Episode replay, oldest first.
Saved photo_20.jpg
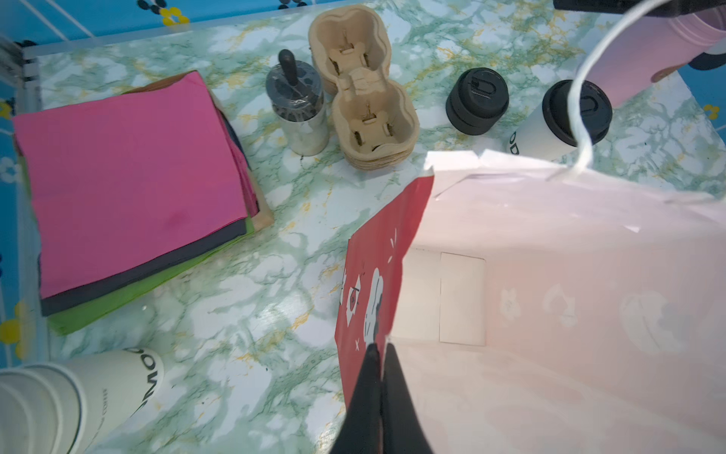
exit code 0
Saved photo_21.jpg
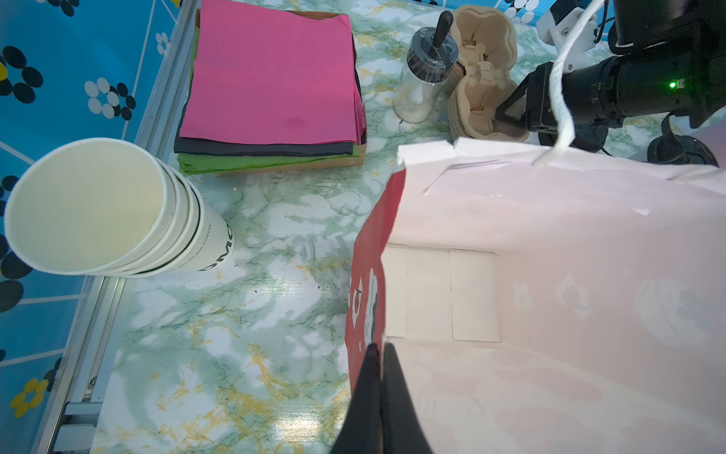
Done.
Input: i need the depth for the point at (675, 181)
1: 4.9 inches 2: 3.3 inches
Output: 1
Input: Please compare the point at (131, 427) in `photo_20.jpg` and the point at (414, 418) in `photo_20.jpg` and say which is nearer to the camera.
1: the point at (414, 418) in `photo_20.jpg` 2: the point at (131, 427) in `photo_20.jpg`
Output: 1
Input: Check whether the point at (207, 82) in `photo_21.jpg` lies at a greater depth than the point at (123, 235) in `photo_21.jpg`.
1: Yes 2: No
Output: 1
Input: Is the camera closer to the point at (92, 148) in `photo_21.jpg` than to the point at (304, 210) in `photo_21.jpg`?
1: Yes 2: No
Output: 1
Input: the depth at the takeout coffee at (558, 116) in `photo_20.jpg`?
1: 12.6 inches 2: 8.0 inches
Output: 1
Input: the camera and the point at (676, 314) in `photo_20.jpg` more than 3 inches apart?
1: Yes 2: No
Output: 1
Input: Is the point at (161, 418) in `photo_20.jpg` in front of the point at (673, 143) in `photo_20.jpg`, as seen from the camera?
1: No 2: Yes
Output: 2
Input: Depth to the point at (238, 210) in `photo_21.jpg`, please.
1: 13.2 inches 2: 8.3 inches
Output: 1
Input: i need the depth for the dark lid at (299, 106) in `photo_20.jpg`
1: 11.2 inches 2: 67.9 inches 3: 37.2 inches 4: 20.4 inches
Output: 1
